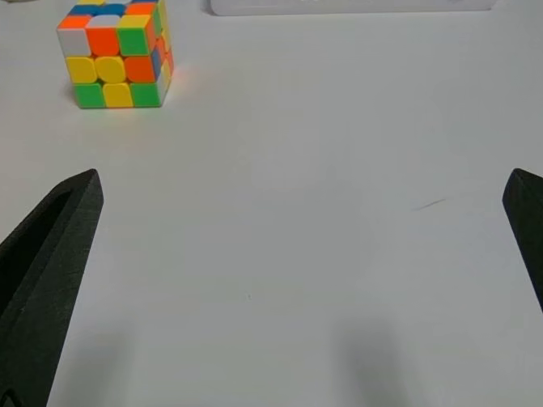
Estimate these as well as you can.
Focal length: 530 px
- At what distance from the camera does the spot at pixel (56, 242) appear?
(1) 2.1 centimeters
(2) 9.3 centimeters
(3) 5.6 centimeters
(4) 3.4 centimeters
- 2
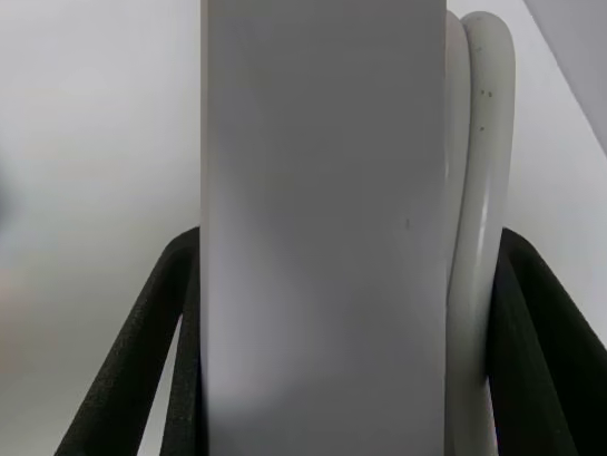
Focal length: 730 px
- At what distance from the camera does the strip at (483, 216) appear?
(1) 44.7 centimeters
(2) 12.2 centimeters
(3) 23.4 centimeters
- 2
